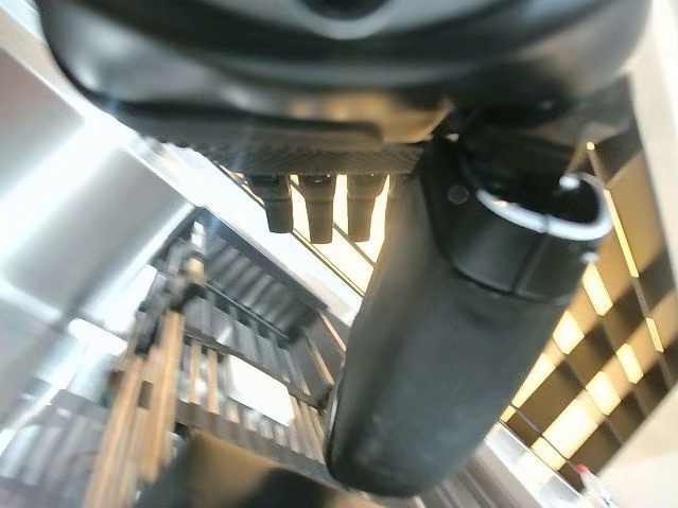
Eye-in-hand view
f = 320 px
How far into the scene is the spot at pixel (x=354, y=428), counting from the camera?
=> 82 millimetres
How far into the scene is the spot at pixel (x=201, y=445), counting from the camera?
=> 82 millimetres
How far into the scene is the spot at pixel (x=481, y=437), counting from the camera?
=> 72 millimetres
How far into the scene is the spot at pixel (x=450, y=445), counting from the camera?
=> 74 millimetres
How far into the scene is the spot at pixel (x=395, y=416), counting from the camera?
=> 73 millimetres
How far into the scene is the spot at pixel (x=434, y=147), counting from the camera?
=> 57 millimetres
